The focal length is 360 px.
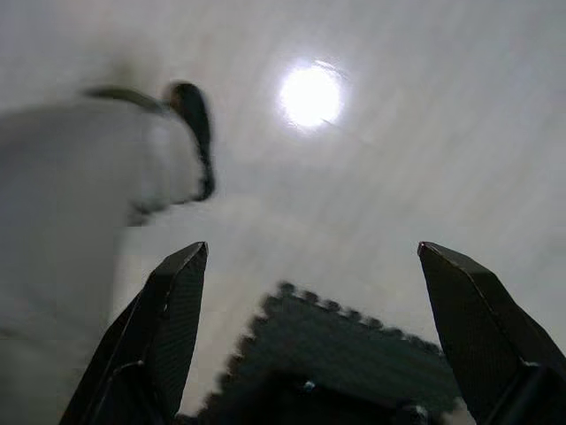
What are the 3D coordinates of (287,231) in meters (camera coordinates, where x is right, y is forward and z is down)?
(0.008, 0.667, 0.037)

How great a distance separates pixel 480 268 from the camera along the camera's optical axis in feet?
0.282

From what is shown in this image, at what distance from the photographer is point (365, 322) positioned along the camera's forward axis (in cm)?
75.8

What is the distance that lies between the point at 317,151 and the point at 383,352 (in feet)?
1.463

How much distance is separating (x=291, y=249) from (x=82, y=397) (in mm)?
619

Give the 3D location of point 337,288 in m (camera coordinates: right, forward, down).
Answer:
(0.107, 0.720, 0.152)

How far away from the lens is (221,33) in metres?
0.558

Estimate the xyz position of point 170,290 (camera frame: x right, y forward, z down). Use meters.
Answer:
(-0.025, 0.081, 0.018)

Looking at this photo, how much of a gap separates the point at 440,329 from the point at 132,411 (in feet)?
0.252

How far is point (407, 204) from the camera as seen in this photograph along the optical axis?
68.4cm

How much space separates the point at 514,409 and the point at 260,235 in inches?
23.53

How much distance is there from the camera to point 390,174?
0.659 m

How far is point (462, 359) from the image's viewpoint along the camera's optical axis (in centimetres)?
8.6

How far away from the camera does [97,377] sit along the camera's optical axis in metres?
0.065

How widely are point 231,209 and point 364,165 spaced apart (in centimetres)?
24.9

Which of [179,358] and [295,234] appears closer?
[179,358]

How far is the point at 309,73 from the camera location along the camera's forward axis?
0.589 m

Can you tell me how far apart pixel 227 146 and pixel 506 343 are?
56.8cm

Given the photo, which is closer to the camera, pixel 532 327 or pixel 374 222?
pixel 532 327

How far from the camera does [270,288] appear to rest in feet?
2.289

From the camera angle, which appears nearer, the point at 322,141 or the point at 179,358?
the point at 179,358
